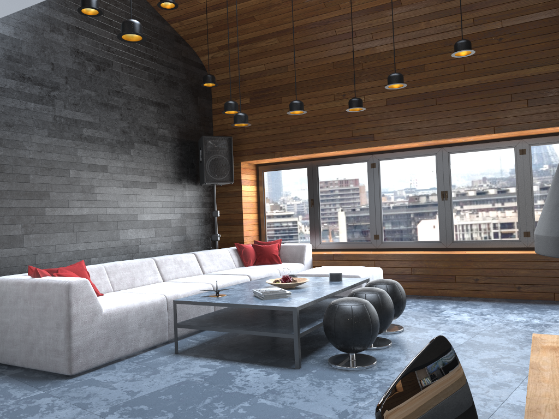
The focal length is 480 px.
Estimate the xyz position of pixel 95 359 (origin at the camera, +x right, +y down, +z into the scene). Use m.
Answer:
(-1.34, 1.10, 3.52)

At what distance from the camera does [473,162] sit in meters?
6.32

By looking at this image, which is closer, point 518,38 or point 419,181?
point 518,38

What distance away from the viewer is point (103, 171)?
5.78m

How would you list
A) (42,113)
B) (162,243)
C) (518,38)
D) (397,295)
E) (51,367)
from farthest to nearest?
(162,243) → (518,38) → (42,113) → (397,295) → (51,367)

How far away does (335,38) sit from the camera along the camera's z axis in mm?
6584

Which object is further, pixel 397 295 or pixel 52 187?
pixel 52 187

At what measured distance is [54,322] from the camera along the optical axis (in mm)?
3420

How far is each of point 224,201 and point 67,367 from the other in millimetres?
4492

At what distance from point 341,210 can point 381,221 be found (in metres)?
0.63

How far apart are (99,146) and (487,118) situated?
4641 mm

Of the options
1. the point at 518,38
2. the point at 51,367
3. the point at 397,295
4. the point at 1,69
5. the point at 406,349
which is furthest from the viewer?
the point at 518,38

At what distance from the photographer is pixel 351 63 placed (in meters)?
6.62

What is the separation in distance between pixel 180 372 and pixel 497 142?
191 inches

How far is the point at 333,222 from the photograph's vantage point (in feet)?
23.8

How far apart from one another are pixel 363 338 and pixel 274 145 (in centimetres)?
435

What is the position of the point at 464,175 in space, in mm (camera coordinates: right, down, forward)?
(2436, -435, 6364)

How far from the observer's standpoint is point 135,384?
10.5 feet

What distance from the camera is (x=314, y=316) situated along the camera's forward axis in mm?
3990

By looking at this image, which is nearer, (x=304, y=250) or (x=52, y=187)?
(x=52, y=187)

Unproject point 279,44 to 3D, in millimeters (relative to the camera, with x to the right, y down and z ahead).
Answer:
(4, -2346, 6918)

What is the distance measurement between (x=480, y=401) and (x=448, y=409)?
7.11 feet

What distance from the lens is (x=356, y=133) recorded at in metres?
6.59
